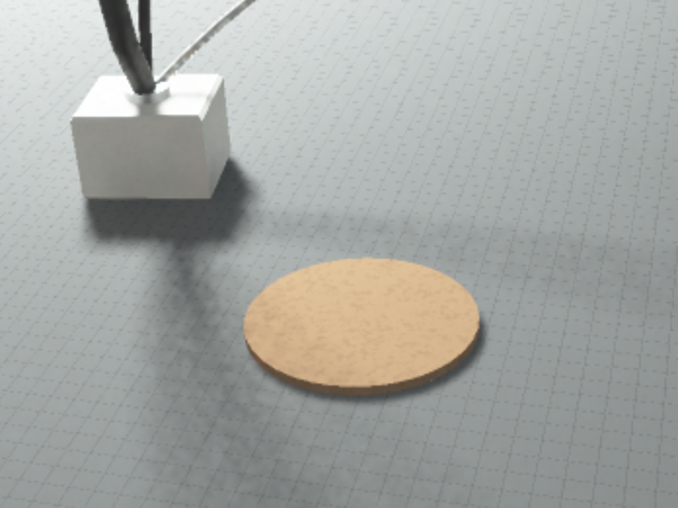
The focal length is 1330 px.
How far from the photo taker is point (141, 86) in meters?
0.628

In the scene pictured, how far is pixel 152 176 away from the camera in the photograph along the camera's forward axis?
25.08 inches

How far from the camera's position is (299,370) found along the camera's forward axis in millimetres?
509

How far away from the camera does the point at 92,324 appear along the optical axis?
552 millimetres

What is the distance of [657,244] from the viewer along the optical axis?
0.585 meters

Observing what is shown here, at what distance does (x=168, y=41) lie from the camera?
82.8 centimetres
